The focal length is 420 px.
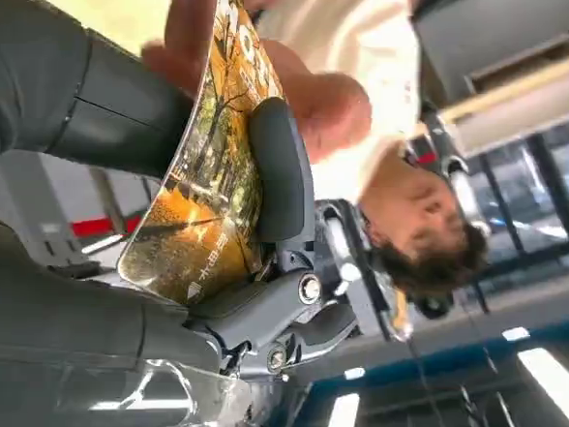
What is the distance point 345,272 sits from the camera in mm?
1934

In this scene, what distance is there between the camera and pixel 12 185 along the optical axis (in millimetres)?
1131

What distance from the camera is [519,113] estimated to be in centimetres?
248.5

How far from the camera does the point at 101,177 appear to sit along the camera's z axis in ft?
4.99

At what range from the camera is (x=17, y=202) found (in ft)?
3.67

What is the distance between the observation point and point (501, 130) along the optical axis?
2542mm

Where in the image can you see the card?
(210,164)
